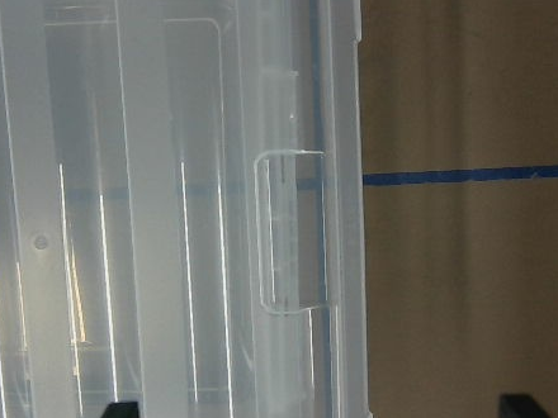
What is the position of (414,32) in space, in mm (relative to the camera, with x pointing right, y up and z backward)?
(109, 143, -471)

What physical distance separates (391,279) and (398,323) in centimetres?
3.9

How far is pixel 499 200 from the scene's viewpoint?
489 millimetres

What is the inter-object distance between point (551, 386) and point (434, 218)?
18.1 centimetres

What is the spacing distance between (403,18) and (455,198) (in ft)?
0.503

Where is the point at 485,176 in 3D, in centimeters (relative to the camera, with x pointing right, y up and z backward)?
(17.1, 2.7, -48.6)

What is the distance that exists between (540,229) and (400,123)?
149mm

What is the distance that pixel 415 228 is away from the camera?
49.1 cm

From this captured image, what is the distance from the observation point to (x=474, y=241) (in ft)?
1.618

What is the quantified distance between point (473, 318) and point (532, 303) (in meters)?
0.051

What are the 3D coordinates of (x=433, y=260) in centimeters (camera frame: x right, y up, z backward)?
(13.0, -4.3, -49.5)

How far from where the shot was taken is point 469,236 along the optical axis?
0.493 metres

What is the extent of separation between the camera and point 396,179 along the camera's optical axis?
48.6cm

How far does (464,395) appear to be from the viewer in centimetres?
51.1

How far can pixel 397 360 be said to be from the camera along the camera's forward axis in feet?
1.661

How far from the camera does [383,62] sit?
474mm

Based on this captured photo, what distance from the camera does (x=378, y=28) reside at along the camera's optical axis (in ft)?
1.543

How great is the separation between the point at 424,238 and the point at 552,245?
108 millimetres
